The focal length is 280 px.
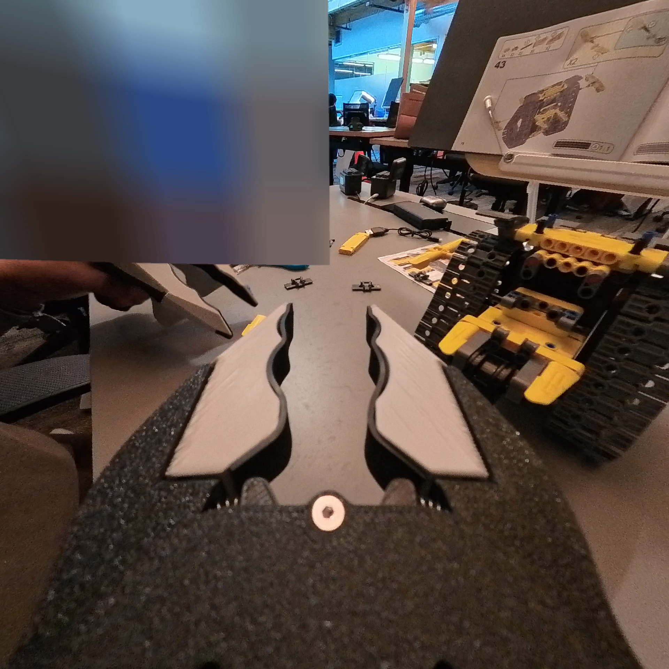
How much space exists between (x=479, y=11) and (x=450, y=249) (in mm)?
368

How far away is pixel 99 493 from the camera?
58 mm

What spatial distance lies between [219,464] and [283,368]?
0.045 metres

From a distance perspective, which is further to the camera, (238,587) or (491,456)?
(491,456)

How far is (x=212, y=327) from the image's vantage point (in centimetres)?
25.8

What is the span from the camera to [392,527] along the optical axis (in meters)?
0.050

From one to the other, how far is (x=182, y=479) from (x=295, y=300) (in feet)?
0.985

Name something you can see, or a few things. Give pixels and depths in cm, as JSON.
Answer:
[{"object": "stand", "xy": [592, 171], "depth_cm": 28.7}]

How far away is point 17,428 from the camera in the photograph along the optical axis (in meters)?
0.214

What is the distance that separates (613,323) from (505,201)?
2.618 metres

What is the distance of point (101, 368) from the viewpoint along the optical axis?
260mm

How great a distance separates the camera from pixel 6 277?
0.693 ft

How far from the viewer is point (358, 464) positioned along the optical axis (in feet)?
0.616

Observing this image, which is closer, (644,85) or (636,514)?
(636,514)

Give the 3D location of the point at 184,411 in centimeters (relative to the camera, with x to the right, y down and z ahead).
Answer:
(-4.1, 2.1, 7.7)

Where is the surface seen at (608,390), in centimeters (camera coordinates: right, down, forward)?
(16.2, 3.3, 16.5)

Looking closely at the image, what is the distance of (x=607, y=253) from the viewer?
16.0cm

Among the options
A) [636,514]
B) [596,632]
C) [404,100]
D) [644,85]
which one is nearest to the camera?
[596,632]
